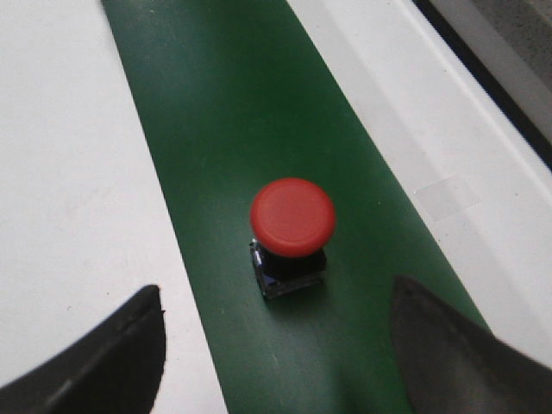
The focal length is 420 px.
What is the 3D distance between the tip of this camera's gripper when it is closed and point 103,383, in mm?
52

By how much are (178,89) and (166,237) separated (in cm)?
11.2

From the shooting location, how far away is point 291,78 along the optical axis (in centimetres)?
31.7

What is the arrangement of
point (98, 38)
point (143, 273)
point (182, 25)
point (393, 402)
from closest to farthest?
point (393, 402), point (143, 273), point (182, 25), point (98, 38)

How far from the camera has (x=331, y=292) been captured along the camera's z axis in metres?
0.240

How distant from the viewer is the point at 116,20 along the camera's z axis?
340mm

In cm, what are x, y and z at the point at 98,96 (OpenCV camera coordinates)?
(-16.0, -9.2, 39.1)

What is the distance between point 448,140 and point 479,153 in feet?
0.091

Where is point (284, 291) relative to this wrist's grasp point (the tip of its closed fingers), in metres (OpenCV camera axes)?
(0.003, 0.020, 0.117)

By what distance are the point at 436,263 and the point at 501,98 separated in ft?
0.751

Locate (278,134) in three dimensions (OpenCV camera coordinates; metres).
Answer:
(0.003, -0.043, 0.293)

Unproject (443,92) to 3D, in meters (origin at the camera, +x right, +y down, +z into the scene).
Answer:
(0.160, -0.098, 0.402)

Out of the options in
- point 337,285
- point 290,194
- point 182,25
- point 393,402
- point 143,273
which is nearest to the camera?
point 290,194

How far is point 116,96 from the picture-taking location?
39.1 cm

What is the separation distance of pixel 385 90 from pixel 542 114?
5.17 inches

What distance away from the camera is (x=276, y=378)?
8.60 inches

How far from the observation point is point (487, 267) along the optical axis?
1.047ft

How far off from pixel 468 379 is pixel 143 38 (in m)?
0.330

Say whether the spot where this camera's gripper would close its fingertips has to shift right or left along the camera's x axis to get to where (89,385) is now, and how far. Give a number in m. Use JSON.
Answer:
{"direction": "left", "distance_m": 0.034}

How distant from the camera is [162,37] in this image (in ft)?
1.095

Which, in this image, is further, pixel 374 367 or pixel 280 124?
pixel 280 124

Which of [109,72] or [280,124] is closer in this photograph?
[280,124]

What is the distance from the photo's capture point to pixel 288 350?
0.225 metres

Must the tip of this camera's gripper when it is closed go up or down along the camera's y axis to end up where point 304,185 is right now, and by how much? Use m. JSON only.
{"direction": "up", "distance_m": 0.037}

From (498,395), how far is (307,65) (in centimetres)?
29.0

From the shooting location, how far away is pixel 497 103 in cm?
39.9

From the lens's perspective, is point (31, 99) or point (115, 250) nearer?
point (115, 250)
